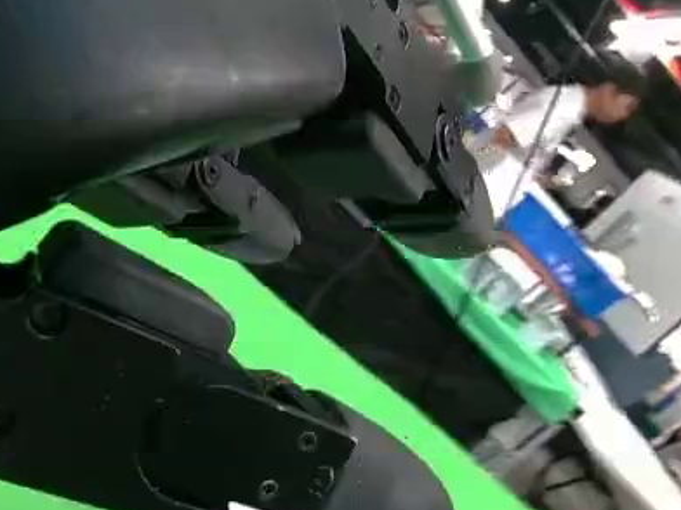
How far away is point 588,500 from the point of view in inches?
133.13

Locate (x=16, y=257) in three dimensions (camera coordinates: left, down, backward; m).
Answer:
(0.175, 0.002, -0.374)

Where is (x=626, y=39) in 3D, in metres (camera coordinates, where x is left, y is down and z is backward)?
(-2.378, -1.807, -5.701)

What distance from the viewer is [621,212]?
5.699ft

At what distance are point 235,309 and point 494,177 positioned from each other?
186.6 centimetres

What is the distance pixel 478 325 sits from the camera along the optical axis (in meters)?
1.037

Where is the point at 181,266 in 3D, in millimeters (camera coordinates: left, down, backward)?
(123, 9, -536)

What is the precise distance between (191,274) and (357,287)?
0.503 metres

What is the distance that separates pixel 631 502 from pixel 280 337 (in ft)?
3.017

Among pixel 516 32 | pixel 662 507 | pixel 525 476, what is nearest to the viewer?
pixel 662 507

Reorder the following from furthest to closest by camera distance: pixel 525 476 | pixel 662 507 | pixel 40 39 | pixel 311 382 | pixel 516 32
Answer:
1. pixel 516 32
2. pixel 525 476
3. pixel 662 507
4. pixel 311 382
5. pixel 40 39

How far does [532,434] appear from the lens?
3.616 ft

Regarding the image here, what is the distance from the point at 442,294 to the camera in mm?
1022

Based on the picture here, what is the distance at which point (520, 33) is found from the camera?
19.946ft

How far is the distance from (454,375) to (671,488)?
81.9 cm

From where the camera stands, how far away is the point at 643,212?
65.77 inches

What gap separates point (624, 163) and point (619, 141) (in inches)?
7.87

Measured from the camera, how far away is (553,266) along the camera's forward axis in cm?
114.5

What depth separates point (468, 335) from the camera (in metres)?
1.042

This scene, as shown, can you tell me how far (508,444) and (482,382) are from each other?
0.422 feet

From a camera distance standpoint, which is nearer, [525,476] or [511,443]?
[511,443]

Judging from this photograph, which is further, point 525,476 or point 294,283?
point 525,476

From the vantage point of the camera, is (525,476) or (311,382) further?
(525,476)
